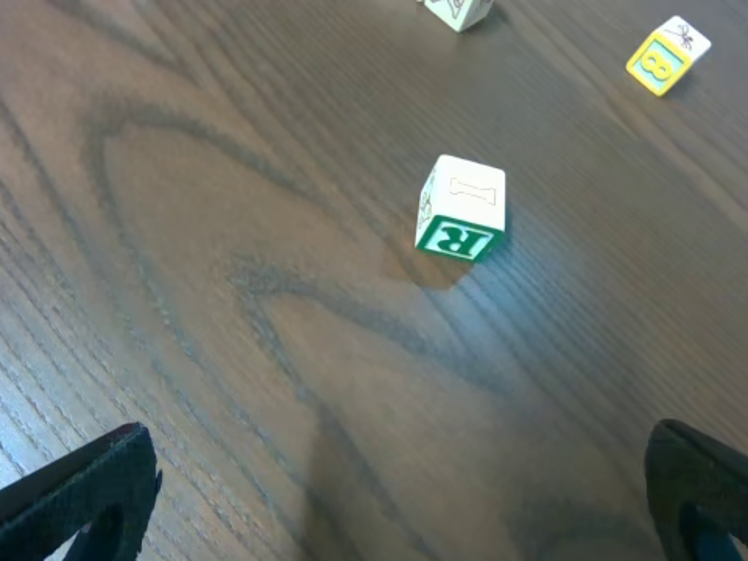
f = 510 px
<question>Give your best guess for how wide the yellow-sided block seen at <658, 64> is.
a) 1.2 inches b) 2.2 inches</question>
<answer>a</answer>
<question>How far into the scene is the yellow-sided block seen at <658, 64>, counting from the camera?
a) 7.9 inches b) 12.0 inches</question>
<answer>b</answer>
